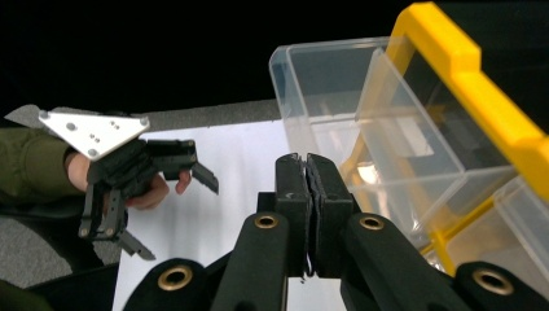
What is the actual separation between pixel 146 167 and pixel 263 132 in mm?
258

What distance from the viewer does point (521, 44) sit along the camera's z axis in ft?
0.529

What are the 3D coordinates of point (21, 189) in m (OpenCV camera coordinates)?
(-0.315, 0.043, 0.348)

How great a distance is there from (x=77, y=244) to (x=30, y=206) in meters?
0.171

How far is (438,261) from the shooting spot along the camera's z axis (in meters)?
0.199

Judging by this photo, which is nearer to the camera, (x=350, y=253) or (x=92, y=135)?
(x=350, y=253)

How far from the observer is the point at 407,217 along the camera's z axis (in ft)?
0.543

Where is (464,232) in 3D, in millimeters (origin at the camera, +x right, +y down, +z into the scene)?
(118, 48, 173)

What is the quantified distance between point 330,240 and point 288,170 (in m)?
0.028

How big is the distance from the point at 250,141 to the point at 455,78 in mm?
390

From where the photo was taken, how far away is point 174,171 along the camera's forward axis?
1.093 feet

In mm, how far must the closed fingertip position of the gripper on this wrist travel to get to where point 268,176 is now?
366

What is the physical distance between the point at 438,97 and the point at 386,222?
0.213 m

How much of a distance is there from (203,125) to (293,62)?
1.155 metres

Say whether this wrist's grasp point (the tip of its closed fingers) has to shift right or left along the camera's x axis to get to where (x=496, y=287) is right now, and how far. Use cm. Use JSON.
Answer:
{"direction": "right", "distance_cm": 3.3}

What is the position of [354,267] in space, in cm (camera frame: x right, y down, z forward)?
(1.9, 2.7, 6.8)

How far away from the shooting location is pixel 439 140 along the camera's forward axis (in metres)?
0.150

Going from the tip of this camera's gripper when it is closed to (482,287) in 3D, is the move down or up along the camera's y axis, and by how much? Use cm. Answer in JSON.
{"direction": "down", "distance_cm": 1.8}

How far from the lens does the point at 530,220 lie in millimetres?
121

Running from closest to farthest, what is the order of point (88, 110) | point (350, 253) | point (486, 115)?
point (350, 253)
point (486, 115)
point (88, 110)

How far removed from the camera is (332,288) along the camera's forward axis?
37.2 centimetres

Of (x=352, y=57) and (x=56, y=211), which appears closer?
(x=352, y=57)

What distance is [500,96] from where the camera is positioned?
144mm

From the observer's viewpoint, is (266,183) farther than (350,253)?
Yes

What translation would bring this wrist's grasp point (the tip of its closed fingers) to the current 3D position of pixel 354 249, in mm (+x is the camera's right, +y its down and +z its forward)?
(10, 15, -47)

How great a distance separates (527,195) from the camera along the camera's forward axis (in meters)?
0.122

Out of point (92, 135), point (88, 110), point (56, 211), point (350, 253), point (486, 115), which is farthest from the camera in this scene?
point (88, 110)
